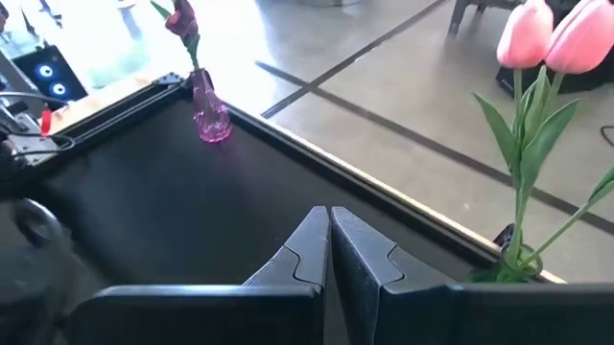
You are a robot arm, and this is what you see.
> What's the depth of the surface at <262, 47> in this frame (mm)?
~2601 mm
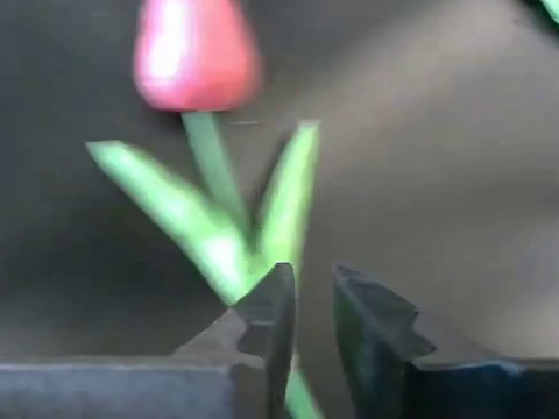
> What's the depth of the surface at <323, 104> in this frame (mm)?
~178 mm
